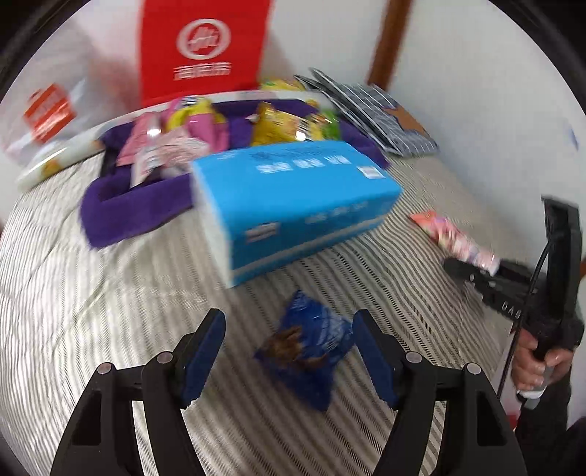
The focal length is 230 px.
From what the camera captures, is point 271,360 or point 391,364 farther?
point 271,360

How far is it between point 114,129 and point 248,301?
312 mm

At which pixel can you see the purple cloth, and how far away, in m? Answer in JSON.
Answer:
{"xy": [125, 208], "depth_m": 0.141}

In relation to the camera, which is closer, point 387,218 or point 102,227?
point 102,227

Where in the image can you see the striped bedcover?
[92,292]

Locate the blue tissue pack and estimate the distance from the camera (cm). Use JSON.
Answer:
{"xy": [293, 198], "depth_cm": 13.0}

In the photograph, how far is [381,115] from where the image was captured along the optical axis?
42.2 cm

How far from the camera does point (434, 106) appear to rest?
1.470 ft

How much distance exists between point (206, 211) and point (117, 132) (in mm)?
249

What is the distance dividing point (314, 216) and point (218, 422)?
13.6 centimetres

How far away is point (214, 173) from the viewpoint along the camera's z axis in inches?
5.25

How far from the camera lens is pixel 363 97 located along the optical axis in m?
0.447

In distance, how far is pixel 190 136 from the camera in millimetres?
215

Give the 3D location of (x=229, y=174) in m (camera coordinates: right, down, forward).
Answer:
(-0.038, -0.050, 0.133)

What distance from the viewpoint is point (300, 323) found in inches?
5.02

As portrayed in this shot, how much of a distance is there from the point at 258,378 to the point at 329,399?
0.043 metres

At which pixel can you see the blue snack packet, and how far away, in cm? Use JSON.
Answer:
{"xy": [306, 346], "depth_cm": 11.8}

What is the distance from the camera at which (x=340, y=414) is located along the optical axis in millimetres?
111

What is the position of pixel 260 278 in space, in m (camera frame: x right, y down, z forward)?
(-0.021, 0.017, 0.159)

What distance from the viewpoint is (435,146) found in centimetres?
43.0

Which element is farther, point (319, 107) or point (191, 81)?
point (319, 107)
